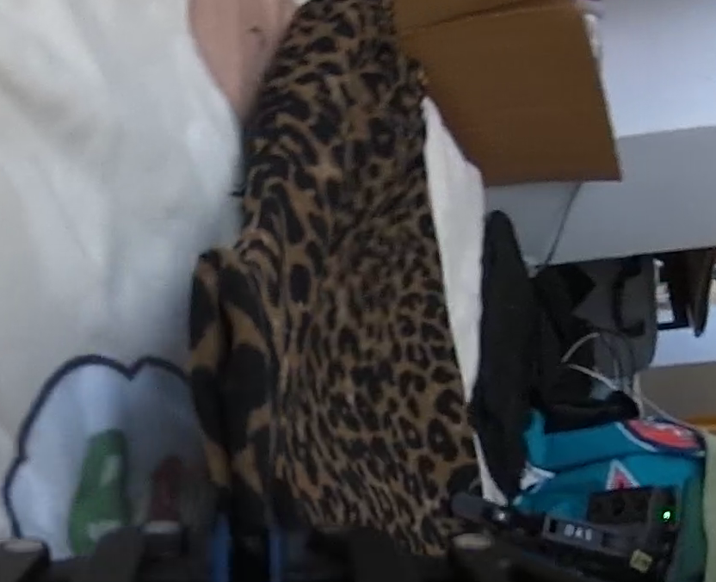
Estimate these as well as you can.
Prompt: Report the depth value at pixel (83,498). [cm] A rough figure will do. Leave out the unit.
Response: 19

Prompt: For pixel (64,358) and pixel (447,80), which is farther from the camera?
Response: pixel (447,80)

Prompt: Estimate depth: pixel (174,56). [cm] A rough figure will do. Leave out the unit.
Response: 28

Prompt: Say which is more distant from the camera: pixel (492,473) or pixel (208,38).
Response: pixel (492,473)

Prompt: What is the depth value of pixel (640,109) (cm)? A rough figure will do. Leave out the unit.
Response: 72

